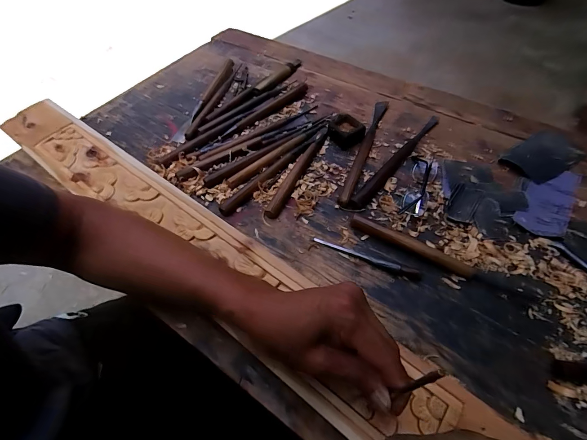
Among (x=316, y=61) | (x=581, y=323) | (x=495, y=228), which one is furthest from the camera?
(x=316, y=61)

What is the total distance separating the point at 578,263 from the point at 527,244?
56 millimetres

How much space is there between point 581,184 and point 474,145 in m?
0.15

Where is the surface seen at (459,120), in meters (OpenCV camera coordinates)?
(0.296, -0.177, 0.560)

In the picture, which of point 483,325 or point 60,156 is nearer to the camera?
point 483,325

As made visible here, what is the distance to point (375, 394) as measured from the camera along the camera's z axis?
242 millimetres

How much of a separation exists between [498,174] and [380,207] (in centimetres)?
19.7

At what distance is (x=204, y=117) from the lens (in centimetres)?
56.8

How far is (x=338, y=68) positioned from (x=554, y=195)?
457 millimetres

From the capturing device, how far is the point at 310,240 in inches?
16.51

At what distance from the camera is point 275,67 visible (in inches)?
26.99

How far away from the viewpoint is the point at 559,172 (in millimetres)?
468

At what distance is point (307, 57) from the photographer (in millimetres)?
705

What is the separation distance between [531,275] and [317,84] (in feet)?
1.63

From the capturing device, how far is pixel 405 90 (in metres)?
0.62

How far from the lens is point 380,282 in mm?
385

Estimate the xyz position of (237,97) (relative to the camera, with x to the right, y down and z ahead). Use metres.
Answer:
(-0.108, -0.238, 0.613)

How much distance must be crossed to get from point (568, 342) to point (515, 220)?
6.18 inches

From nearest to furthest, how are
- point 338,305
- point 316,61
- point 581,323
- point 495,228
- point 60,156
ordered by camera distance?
1. point 338,305
2. point 581,323
3. point 495,228
4. point 60,156
5. point 316,61

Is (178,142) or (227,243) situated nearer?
(227,243)

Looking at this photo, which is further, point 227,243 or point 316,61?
point 316,61

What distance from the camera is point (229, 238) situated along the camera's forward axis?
1.299 feet

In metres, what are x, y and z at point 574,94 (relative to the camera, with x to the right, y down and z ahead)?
(1.314, -0.586, 1.473)
